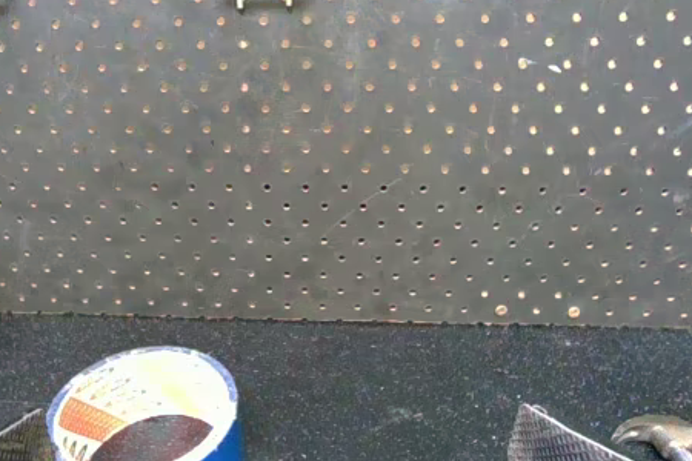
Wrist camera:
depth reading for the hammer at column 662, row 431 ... 27 cm
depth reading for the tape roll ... 30 cm
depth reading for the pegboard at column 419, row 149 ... 32 cm
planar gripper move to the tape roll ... Left: 9 cm, down: 15 cm
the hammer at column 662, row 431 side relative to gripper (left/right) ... Right
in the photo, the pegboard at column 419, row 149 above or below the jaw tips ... Above
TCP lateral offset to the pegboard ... Right: 8 cm
